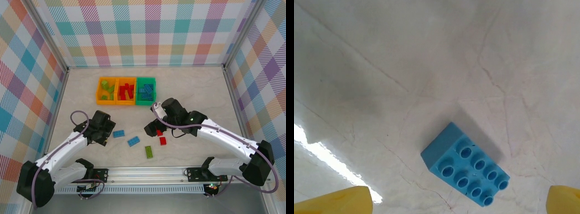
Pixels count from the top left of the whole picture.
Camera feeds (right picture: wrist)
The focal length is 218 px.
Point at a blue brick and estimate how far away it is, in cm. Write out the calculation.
Pixel: (467, 172)
Edge pixels: (450, 184), (482, 150)
Size in the image = sqrt((482 - 450)^2 + (184 - 150)^2) = 47 px
Actual size ≈ 3.1 cm
Depth = focal length * actual size / size in the image = 218 * 3.1 / 47 = 14.4 cm
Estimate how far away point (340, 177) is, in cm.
13.0
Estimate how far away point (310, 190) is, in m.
0.125
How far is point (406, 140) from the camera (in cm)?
13.9
